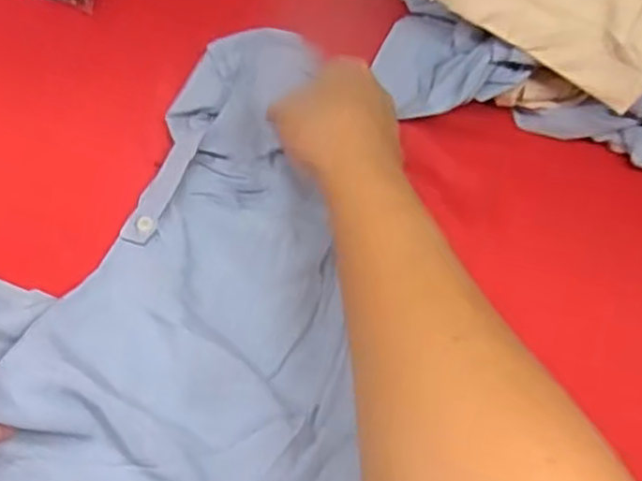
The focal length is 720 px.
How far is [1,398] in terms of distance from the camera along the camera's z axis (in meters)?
0.345

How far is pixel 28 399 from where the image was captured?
352 mm

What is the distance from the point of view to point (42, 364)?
0.365 metres

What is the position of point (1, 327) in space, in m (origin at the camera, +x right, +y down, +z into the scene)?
(-0.178, 0.049, 0.373)

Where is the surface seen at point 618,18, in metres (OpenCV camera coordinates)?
(0.161, -0.128, 0.465)

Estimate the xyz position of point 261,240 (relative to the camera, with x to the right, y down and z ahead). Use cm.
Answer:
(-4.0, 0.0, 45.1)

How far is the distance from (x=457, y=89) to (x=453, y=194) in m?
0.068

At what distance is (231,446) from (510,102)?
29.3cm

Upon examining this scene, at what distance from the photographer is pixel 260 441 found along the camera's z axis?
1.268ft

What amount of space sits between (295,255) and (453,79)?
0.160m

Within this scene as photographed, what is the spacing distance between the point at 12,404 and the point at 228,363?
0.120 metres

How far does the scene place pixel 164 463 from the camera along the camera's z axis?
14.49 inches

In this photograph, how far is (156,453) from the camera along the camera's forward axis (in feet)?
1.215

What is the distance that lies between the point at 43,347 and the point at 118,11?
25.9cm

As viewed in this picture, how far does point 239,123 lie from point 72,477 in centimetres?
24.1

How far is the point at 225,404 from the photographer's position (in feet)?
1.303

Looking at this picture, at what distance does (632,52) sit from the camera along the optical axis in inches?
18.35

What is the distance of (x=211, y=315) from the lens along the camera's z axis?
1.376 feet
